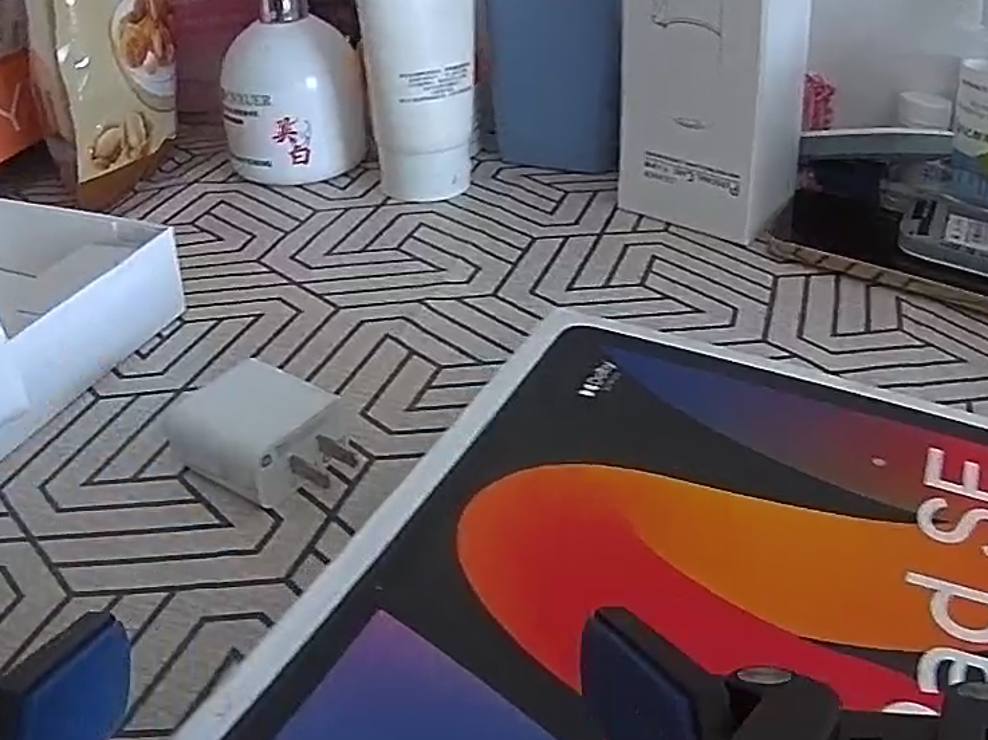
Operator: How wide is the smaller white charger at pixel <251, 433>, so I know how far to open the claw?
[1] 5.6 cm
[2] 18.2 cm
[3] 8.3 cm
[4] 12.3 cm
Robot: [1]
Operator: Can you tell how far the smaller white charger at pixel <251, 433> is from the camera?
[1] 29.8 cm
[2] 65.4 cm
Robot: [1]
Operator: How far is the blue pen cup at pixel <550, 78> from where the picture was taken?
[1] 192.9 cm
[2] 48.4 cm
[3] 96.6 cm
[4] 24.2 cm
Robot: [2]
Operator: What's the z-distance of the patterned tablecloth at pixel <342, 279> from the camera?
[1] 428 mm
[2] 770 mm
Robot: [1]
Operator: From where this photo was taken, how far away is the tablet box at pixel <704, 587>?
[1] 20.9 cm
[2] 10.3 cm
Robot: [1]
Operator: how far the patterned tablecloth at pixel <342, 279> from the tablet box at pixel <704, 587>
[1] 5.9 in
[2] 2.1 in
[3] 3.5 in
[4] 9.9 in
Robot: [4]
